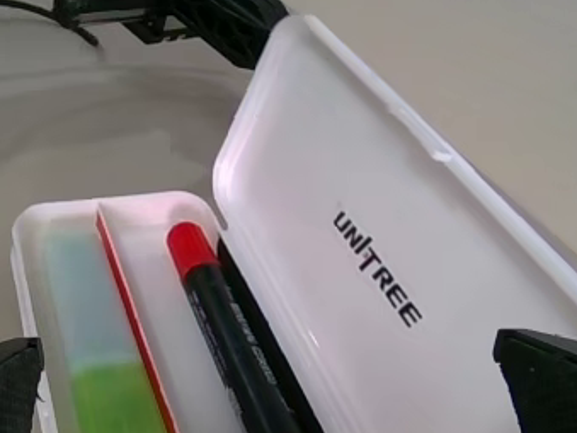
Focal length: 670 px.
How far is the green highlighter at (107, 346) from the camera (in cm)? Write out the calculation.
Real size ≈ 2.5 cm
Edges: (66, 357), (133, 340)
Size in the image = √((133 - 66)² + (357 - 340)²) = 69 px
Depth = focal length × real size / size in the image = 670 × 2.5 / 69 = 24.3 cm
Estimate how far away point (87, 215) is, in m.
0.299
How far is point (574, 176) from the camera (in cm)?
42.7
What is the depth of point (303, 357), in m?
0.253
